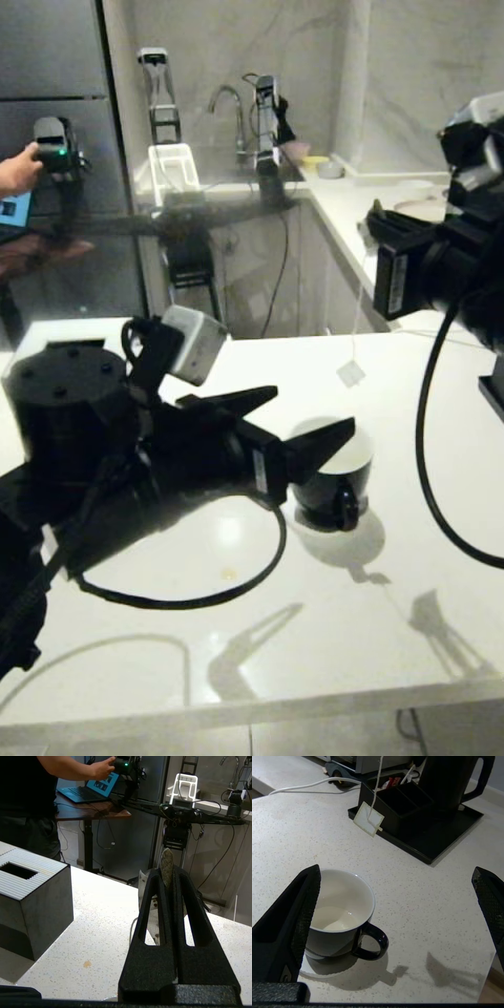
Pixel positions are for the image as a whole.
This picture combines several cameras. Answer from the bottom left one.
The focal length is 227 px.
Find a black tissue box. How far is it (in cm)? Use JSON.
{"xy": [16, 895], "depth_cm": 36.1}
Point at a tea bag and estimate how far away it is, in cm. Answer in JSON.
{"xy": [165, 863], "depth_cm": 11.7}
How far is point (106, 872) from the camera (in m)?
1.99
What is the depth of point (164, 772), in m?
1.48
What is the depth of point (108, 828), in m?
1.74
